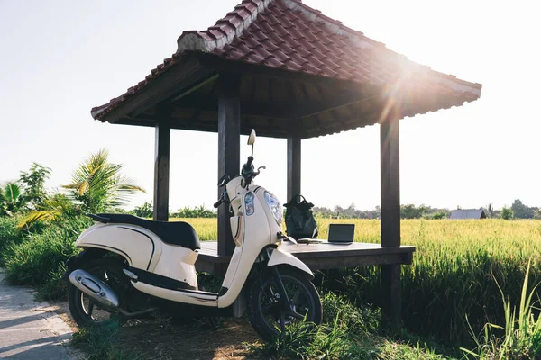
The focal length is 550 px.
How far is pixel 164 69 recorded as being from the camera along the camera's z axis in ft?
15.9

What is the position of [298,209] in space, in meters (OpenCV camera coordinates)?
(0.37, 0.39, 7.41)

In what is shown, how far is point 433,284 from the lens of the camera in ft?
20.8

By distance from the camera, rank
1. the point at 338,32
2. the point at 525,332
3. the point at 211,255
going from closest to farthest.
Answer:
the point at 525,332 < the point at 211,255 < the point at 338,32

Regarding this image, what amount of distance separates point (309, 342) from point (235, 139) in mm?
1915

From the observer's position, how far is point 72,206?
35.3 feet

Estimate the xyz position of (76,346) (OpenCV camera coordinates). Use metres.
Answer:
(-1.52, 1.31, 4.31)

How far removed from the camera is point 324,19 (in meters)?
6.46

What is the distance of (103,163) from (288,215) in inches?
210

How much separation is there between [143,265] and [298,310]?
4.12 ft

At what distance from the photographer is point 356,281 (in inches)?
271

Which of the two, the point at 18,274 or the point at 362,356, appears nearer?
the point at 362,356

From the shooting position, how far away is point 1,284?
8.10m

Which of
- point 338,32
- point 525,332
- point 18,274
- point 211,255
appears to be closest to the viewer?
point 525,332

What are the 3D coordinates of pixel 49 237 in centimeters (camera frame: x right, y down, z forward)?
(-354, 92, 883)

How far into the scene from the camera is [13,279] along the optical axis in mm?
8125

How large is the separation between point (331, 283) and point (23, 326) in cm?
361

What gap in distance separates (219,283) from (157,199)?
1354 mm

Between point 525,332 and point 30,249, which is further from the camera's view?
point 30,249

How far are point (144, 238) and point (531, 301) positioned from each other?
15.8 feet

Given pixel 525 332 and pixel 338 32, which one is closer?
pixel 525 332

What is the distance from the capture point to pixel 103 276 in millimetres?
4547

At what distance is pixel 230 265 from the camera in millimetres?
4250
